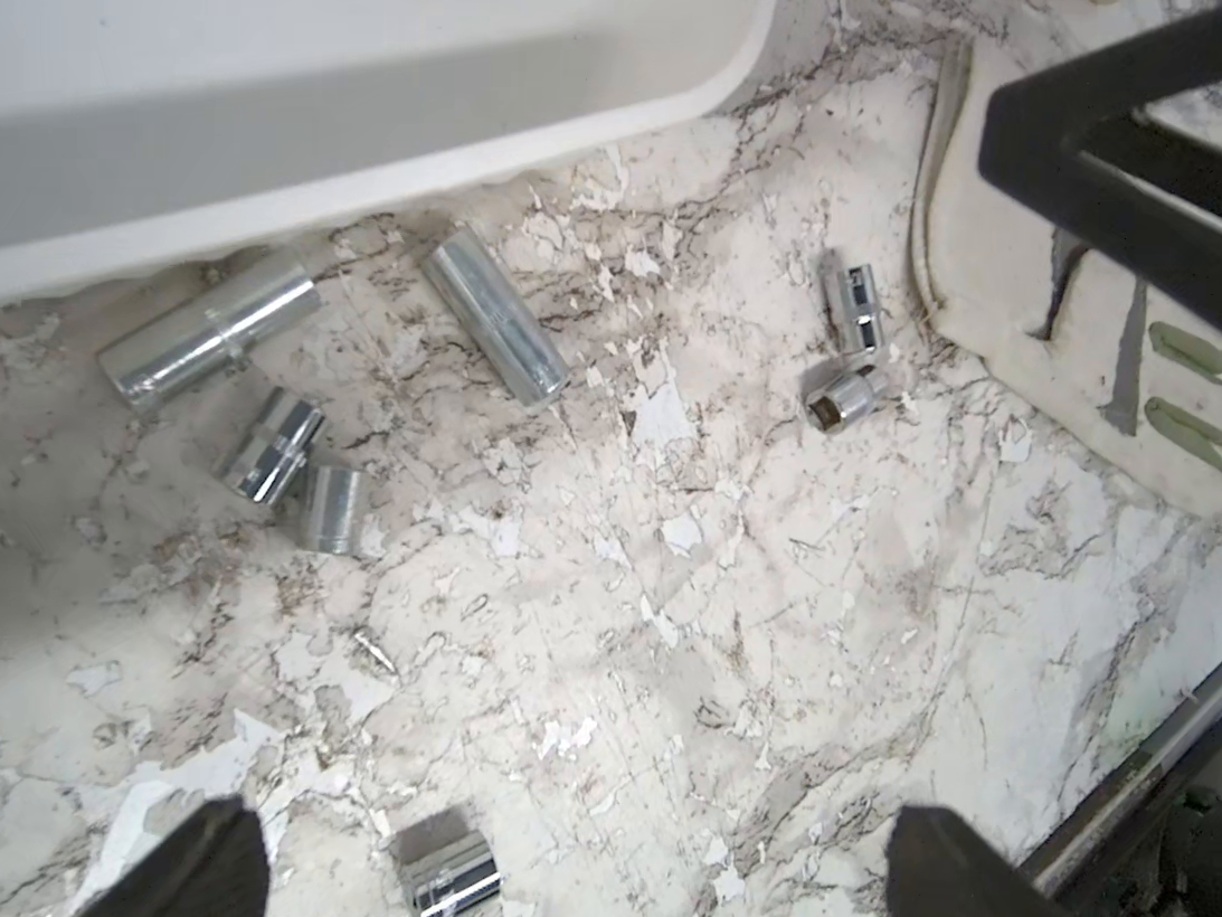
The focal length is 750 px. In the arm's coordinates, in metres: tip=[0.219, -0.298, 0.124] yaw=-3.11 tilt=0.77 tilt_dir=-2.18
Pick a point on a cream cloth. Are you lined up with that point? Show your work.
Cream cloth: at (1033, 287)
Spot straight below the gripper: (350, 676)
Error right in the image ≈ 0.297 m
Error up in the image ≈ 0.133 m
Image right, in the arm's axes = (cos(yaw), sin(yaw)) = (cos(-3.11), sin(-3.11)) = (-1.000, -0.032)
Image up, in the arm's axes = (-sin(yaw), cos(yaw)) = (0.032, -1.000)
Move = error right × image right + error up × image up = 0.297 × (-1.000, -0.032) + 0.133 × (0.032, -1.000) = (-0.293, -0.143) m
Goal = tip + move = (0.219, -0.298) + (-0.293, -0.143) = (-0.074, -0.441) m
Length of the move = √((-0.293)² + (-0.143)²) = 0.326 m
Lined up (within 0.02 m)? 0.326 ≥ 0.02, so no
